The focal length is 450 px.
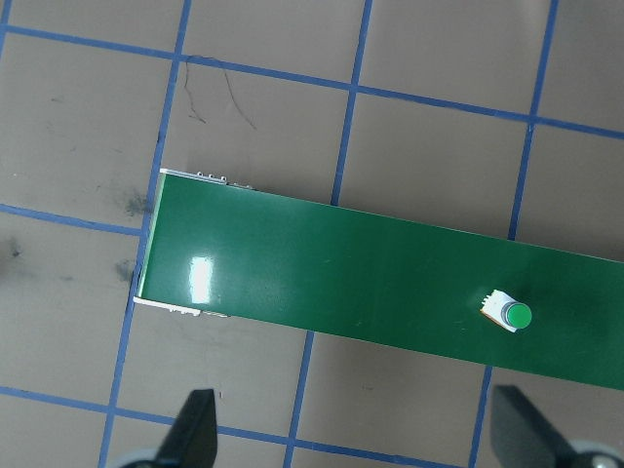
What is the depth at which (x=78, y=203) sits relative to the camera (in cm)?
59.8

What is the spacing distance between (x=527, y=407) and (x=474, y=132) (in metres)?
0.53

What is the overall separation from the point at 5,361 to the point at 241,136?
0.43 metres

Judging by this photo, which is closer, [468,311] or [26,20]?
[468,311]

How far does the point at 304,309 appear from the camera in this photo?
1.721 ft

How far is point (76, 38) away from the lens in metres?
0.60

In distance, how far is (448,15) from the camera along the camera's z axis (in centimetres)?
60.8

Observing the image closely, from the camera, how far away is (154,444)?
1.936 feet

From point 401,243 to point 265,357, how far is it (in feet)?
0.77

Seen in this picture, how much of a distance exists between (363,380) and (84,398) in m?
0.37

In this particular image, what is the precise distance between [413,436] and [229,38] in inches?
22.96

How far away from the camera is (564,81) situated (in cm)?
60.6

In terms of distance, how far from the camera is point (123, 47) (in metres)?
0.60

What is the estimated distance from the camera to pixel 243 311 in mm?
525

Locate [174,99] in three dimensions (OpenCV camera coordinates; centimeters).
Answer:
(-19.2, -17.6, 60.3)

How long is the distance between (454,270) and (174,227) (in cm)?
33.2

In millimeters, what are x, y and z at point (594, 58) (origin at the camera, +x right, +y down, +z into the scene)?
(375, -234, 607)

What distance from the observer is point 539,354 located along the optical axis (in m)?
0.52

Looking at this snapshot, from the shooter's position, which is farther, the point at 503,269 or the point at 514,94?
the point at 514,94

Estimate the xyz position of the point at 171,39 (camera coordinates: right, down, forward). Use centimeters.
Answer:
(-19.7, -25.8, 60.5)

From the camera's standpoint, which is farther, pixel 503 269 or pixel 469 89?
pixel 469 89
